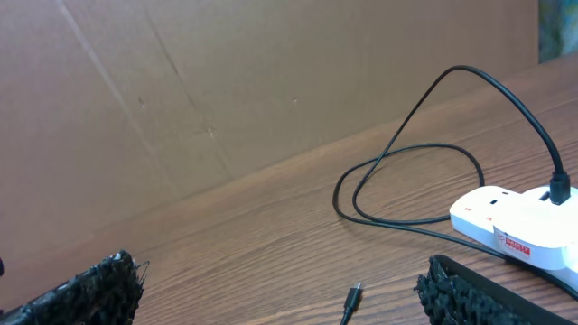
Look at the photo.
Operator: Along the gripper's pointing direction, how far is the fingertip plane from the strip at (x=510, y=226)? Roughly is fine.
Robot: 118 mm
Operator: Side offset from my fingertips to the strip at (x=510, y=226)? Roughly is fine.
Robot: right: 178 mm
